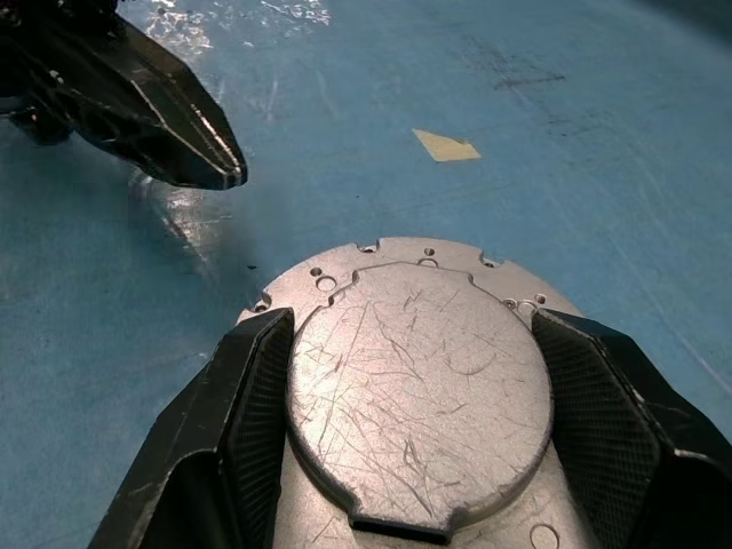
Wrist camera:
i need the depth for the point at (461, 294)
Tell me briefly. Roughly 10.2 cm.
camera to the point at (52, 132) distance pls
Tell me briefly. 14.4 cm, roughly.
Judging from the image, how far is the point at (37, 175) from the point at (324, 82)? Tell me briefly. The distance is about 14.5 cm.
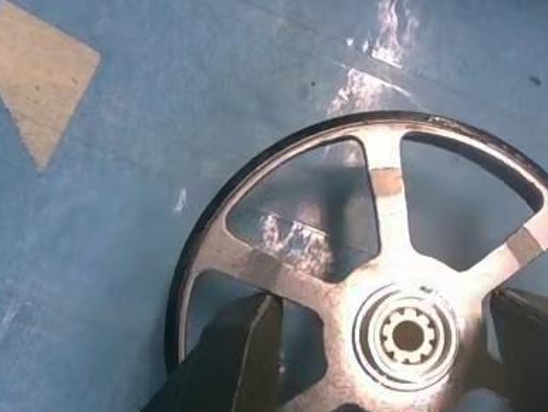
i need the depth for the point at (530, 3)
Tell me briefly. Roughly 14.3 cm.
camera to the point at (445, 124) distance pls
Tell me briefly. 10.7 cm, roughly.
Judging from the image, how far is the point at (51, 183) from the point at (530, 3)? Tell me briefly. The distance is about 12.5 cm.
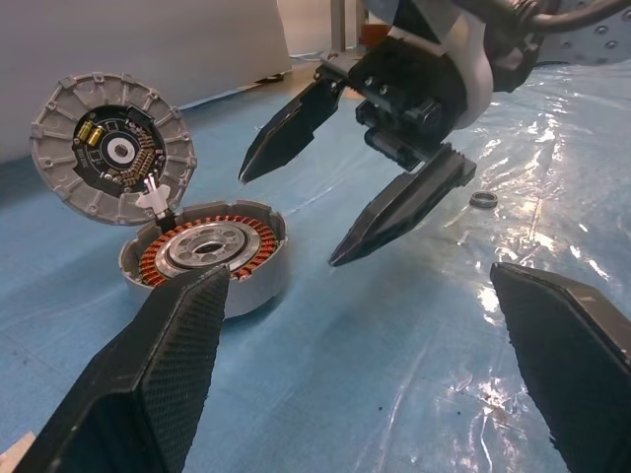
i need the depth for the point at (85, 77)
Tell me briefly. Roughly 21.2 cm.
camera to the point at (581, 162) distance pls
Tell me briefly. 36.4 cm, roughly.
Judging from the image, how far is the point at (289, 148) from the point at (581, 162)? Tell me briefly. The distance is about 29.7 cm.
